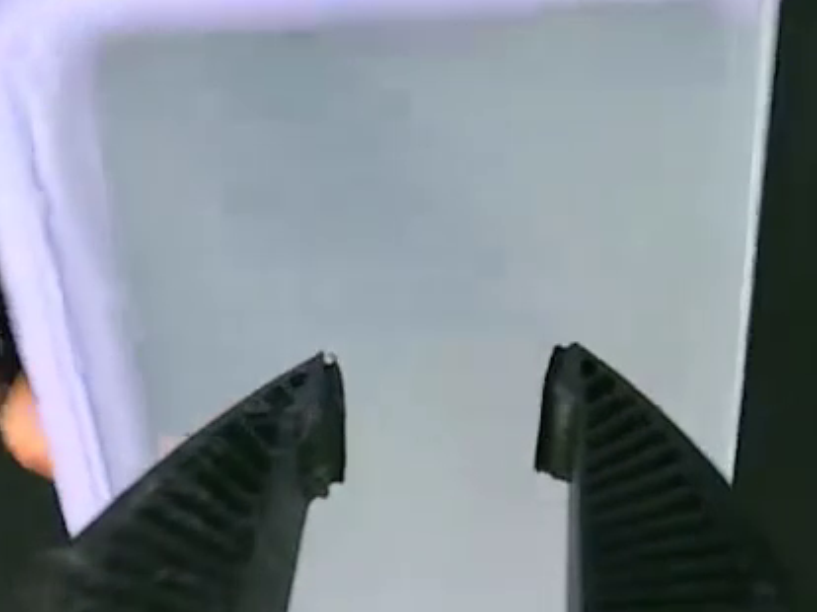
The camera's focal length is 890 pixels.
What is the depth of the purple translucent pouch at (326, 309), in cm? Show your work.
Actual size ~ 14.6 cm
Edges: (10, 303), (746, 317)
Apparent size = sqrt((746 - 10)**2 + (317 - 303)**2) = 736 px
Depth = focal length * actual size / apparent size = 890 * 14.6 / 736 = 17.7 cm
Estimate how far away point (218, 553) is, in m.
0.096
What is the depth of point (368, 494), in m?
0.198
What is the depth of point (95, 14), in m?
0.157
